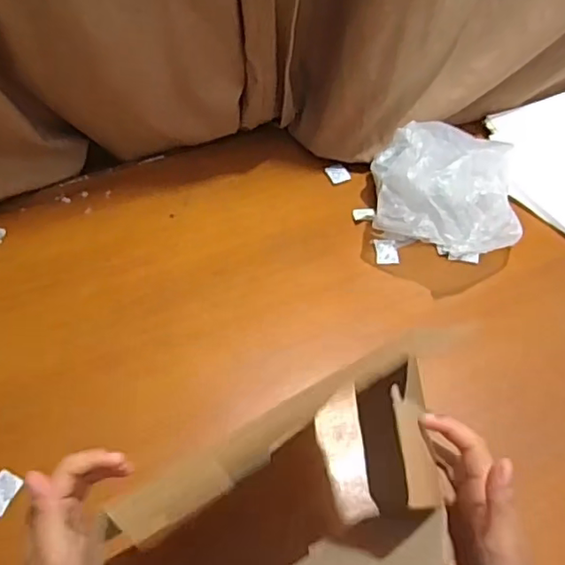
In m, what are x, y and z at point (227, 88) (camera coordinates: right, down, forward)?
(-0.078, -0.265, 0.774)

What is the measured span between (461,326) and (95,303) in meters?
0.47

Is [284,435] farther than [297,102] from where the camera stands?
No

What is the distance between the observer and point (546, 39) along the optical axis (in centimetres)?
83.6

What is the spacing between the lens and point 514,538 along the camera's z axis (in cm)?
36.0

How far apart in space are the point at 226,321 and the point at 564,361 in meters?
0.41

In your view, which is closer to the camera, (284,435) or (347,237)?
(284,435)

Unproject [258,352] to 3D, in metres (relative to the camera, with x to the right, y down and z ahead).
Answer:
(-0.032, 0.086, 0.701)

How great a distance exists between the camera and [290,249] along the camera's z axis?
2.611ft

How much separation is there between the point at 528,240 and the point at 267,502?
487 millimetres

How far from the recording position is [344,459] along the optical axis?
63.4cm

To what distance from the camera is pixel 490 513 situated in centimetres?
36.6

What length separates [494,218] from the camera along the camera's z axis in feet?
2.39

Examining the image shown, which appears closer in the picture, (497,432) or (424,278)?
(497,432)

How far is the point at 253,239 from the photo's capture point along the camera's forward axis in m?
0.80

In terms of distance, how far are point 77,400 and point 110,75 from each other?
0.40m

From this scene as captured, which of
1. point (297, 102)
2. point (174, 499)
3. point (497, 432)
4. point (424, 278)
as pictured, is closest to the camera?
point (174, 499)

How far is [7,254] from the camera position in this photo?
0.76 meters

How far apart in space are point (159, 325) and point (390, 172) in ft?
1.19

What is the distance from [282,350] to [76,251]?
0.32m

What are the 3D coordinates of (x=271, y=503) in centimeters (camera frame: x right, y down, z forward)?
(-1.4, 24.5, 63.2)

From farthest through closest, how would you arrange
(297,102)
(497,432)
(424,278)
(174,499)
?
(297,102) > (424,278) > (497,432) > (174,499)

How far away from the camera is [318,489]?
633 millimetres
